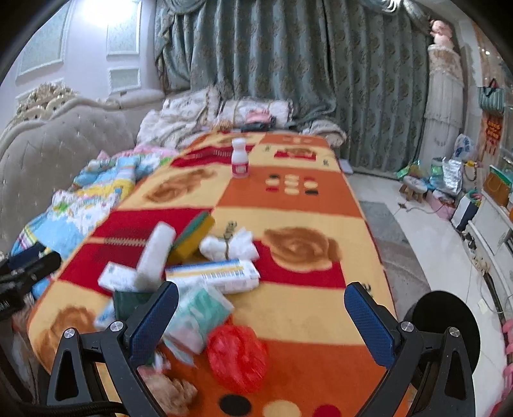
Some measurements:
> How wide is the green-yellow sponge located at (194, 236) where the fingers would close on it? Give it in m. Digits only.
0.032
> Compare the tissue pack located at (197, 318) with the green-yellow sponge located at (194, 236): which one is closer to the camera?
tissue pack
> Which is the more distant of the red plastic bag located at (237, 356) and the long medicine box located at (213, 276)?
long medicine box
